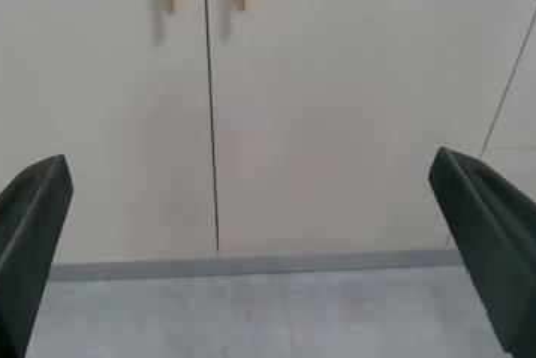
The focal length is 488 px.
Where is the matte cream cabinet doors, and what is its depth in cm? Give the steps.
Pixel: (370, 78)
Edges: (214, 84), (505, 84)
Span in the image = 505 - 214 = 291 px
Actual span ≈ 40.7 cm
Depth = focal length * actual span / span in the image = 488 * 40.7 / 291 = 68.3 cm
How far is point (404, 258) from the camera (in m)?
0.977
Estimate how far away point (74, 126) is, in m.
0.698
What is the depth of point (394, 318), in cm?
91.2
